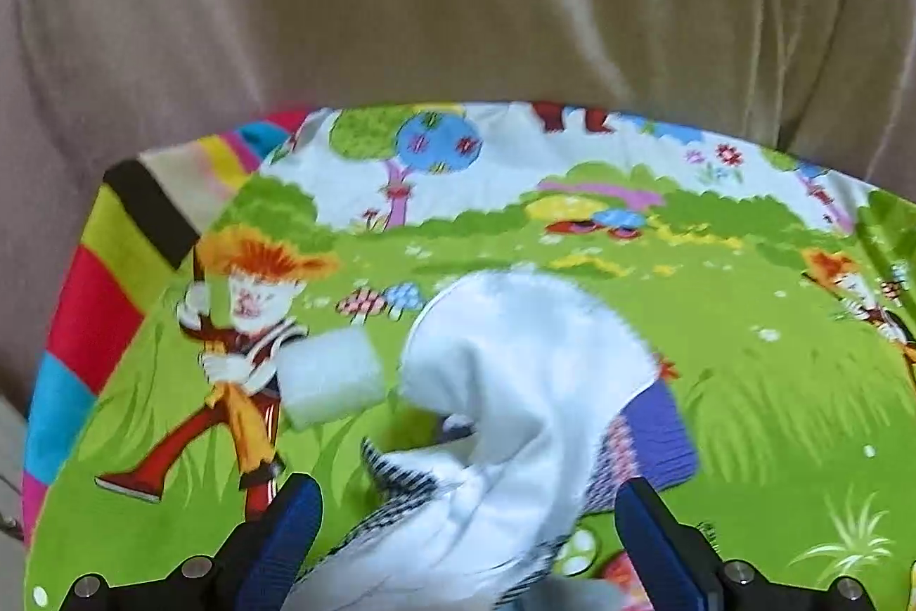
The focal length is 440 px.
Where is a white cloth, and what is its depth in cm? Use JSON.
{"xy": [531, 382], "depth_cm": 14.0}
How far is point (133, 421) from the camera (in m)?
0.197
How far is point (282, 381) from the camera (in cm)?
22.3
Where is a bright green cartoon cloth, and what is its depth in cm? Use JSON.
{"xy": [791, 410], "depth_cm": 23.1}
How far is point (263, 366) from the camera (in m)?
0.265
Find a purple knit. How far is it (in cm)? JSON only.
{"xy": [664, 431], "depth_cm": 20.2}
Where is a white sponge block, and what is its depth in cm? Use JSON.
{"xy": [334, 378], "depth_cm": 22.6}
